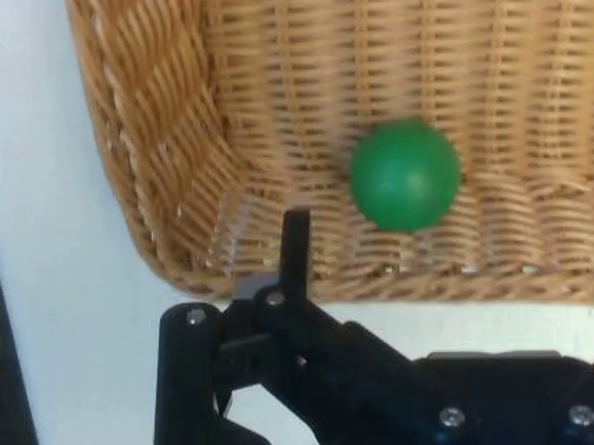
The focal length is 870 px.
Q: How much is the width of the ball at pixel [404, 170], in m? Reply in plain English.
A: The width of the ball at pixel [404, 170] is 0.044 m.
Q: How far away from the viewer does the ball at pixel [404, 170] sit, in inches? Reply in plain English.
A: Along the camera's viewing axis, the ball at pixel [404, 170] is 13.1 in out.
